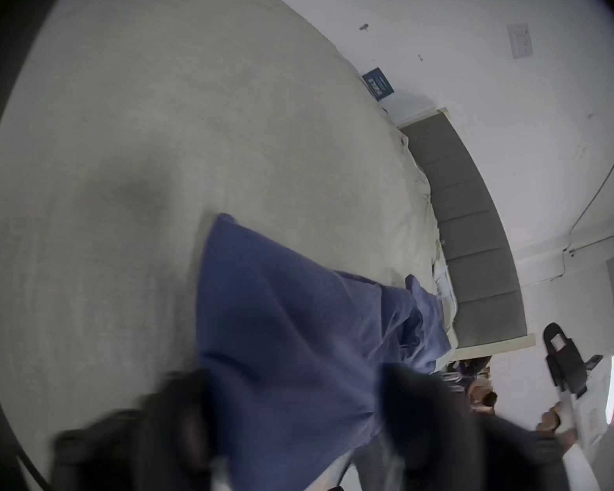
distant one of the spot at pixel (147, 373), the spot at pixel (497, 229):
the spot at pixel (497, 229)
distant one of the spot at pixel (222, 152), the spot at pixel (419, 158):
the spot at pixel (419, 158)
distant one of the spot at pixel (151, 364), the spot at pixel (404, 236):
the spot at pixel (404, 236)
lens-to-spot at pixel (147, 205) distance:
8.7 cm
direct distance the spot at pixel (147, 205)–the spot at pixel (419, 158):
110.2 cm
